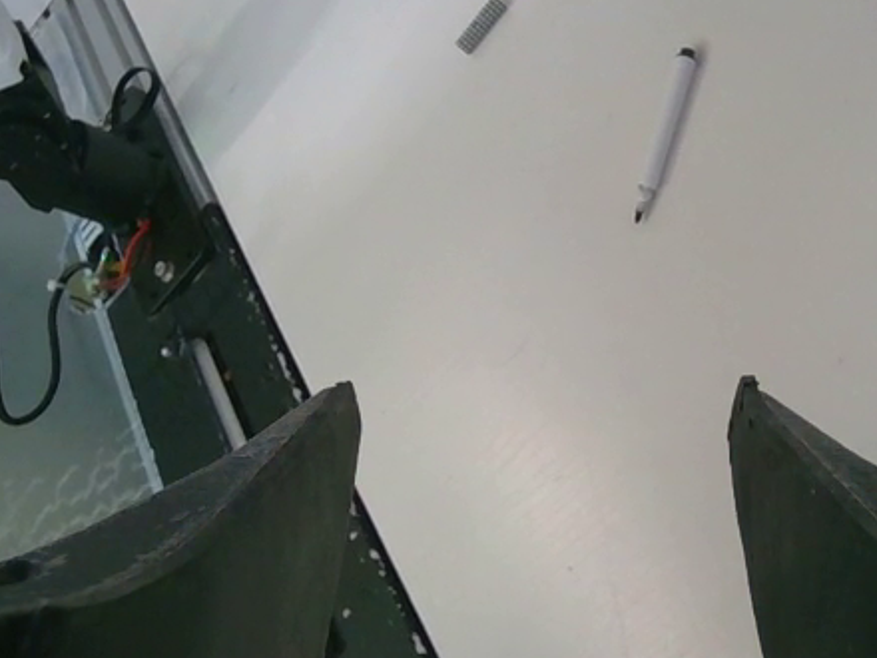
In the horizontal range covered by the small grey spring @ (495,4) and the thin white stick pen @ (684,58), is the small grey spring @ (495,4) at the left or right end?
left
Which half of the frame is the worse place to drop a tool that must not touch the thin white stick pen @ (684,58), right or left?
right
